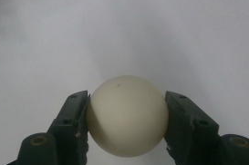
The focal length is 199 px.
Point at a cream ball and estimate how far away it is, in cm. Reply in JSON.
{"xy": [126, 115], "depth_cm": 7.3}
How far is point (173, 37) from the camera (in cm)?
23.7
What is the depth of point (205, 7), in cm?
24.3
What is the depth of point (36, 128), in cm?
22.3
